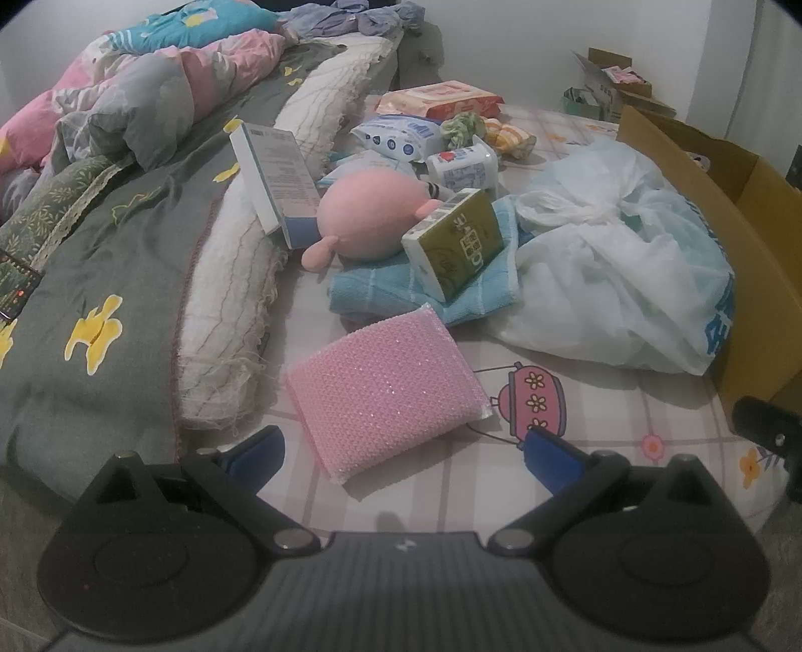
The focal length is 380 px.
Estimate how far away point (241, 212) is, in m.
0.289
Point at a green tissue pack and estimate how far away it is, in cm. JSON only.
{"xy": [459, 241], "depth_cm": 26.0}
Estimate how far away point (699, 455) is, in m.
0.215
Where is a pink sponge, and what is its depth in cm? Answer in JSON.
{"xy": [384, 389], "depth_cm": 22.5}
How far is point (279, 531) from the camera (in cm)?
6.3
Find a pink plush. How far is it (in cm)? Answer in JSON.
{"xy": [371, 213], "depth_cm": 27.1}
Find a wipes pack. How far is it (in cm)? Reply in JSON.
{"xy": [439, 98], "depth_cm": 49.1}
